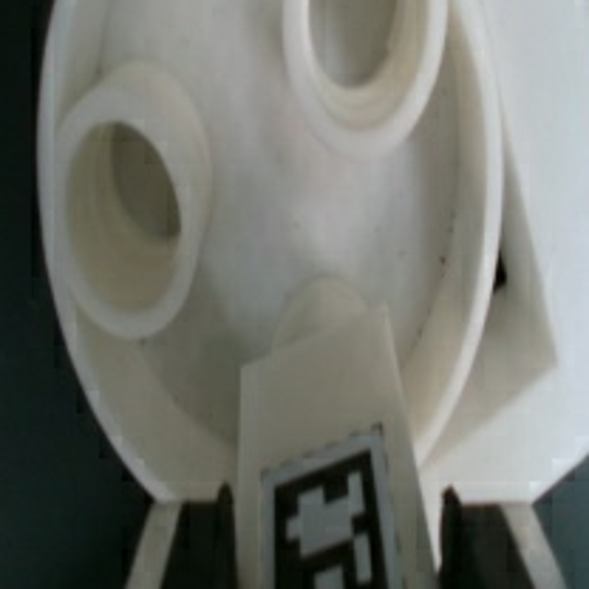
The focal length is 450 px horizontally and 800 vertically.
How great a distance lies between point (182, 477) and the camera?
12.3cm

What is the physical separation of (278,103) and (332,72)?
0.01m

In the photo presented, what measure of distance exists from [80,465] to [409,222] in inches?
4.50

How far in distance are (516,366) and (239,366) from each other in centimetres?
7.5

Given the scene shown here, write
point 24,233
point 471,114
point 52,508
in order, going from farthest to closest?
point 52,508
point 24,233
point 471,114

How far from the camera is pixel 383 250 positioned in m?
0.12

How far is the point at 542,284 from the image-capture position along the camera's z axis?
0.341ft

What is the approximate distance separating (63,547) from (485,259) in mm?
147

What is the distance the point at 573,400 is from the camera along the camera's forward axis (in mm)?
110

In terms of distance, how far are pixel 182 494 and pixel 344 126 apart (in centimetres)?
6.8

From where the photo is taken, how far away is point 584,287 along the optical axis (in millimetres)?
104

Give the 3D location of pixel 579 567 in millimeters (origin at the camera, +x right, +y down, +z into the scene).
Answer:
(105, 57, 162)

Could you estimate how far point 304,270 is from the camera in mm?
126

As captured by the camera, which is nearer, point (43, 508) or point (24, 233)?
point (24, 233)

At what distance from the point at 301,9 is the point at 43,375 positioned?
0.342ft

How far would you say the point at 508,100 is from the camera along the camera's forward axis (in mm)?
95

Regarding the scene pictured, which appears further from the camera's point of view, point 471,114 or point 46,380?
point 46,380

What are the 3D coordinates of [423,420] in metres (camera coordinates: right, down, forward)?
(0.033, 0.018, 0.115)

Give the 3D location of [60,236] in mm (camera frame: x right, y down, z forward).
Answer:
(-54, -8, 106)

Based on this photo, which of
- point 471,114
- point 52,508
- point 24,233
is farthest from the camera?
point 52,508

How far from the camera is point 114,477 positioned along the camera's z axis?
0.497ft

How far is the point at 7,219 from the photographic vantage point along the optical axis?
0.13 meters
